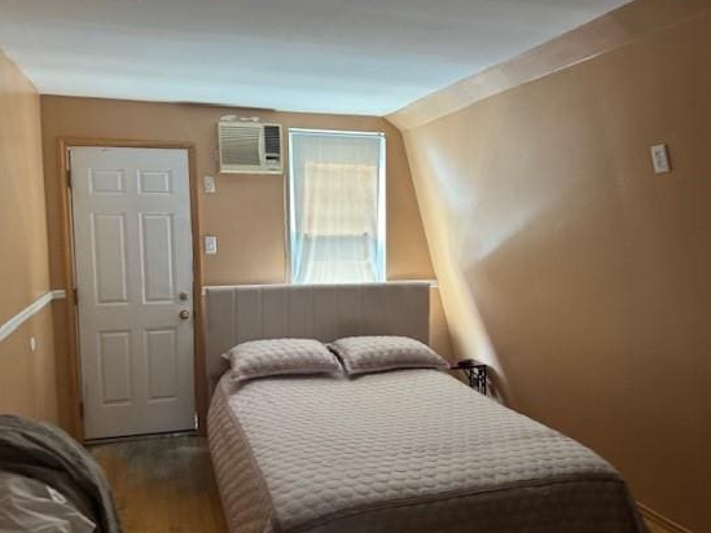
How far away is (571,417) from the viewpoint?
3291 millimetres

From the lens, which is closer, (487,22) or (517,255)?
(487,22)

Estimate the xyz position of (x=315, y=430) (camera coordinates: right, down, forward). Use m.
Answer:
(-0.18, 0.72, 2.54)

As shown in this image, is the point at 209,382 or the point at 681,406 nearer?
the point at 681,406

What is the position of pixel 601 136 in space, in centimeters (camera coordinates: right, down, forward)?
(110, -58, 267)

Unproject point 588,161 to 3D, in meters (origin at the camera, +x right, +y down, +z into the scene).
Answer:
(1.09, -0.49, 2.78)

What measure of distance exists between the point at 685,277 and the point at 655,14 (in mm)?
1041

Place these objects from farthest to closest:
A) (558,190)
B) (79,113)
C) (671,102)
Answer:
(79,113)
(558,190)
(671,102)

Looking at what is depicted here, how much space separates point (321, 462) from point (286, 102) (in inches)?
98.9

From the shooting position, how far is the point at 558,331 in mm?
3271

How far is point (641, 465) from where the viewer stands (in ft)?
9.45

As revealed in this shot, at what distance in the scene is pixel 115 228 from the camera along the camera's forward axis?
3.82 m

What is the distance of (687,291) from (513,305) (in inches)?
47.9

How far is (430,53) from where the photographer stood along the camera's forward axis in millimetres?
2802

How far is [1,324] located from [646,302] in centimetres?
282

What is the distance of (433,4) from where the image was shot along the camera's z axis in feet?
7.13

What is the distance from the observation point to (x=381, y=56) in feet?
9.30

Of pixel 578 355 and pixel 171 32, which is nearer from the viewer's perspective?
pixel 171 32

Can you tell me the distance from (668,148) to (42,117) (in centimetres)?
348

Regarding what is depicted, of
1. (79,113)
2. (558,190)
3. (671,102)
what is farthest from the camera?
(79,113)

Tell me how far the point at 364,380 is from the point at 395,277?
4.04ft

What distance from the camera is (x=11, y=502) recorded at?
1135 millimetres

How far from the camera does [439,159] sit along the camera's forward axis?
3.99 m
